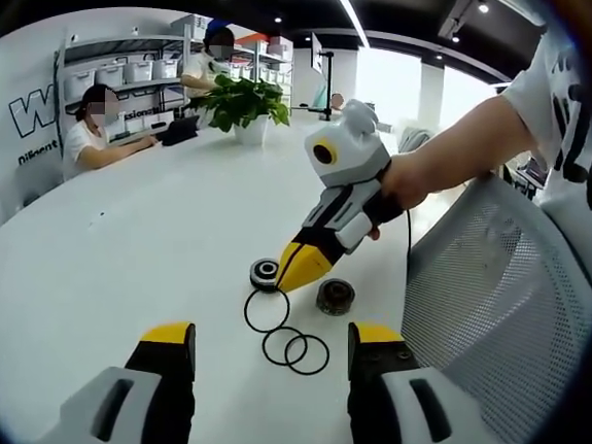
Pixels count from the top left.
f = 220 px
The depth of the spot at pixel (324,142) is 7.9in.
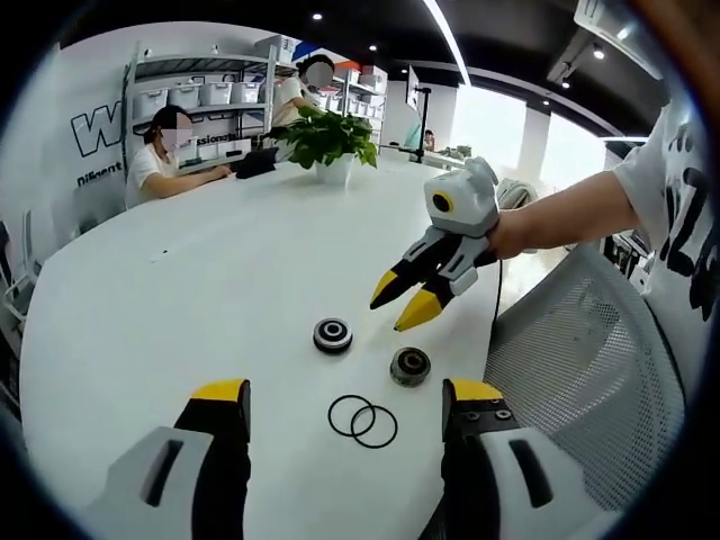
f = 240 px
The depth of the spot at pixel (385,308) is 12.7in.
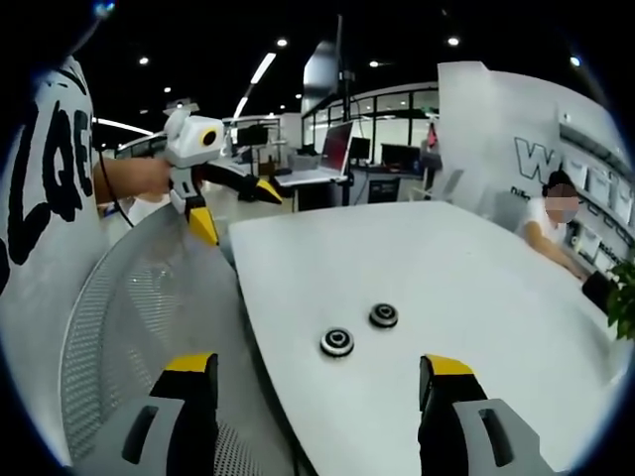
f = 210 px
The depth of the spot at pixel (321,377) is 8.6in.
